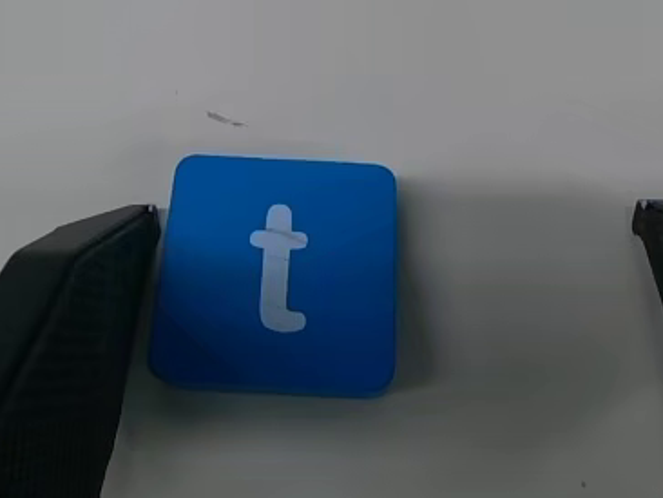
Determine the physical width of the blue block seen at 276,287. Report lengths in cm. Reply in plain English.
The real-world width of the blue block seen at 276,287 is close to 3.1 centimeters.
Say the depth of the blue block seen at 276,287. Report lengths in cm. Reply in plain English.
Measured from the camera, the blue block seen at 276,287 is 9.5 centimeters away.
